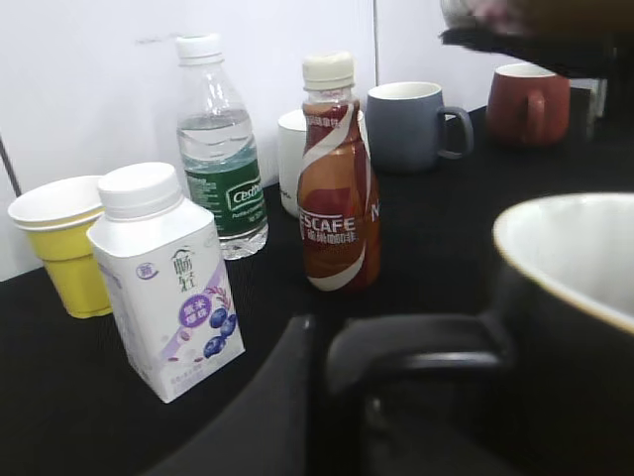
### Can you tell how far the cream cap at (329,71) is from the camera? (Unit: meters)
Around 0.288m

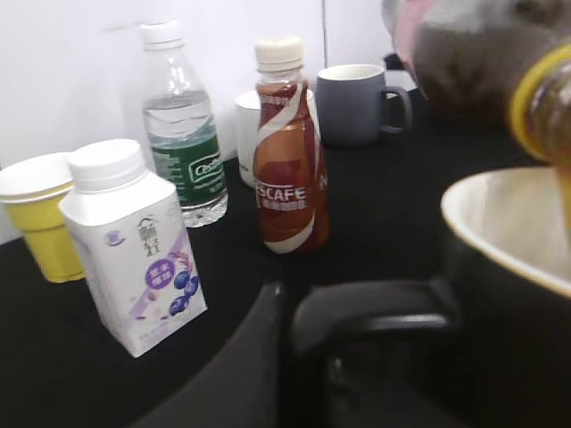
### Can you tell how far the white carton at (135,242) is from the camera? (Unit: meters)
Around 0.241m

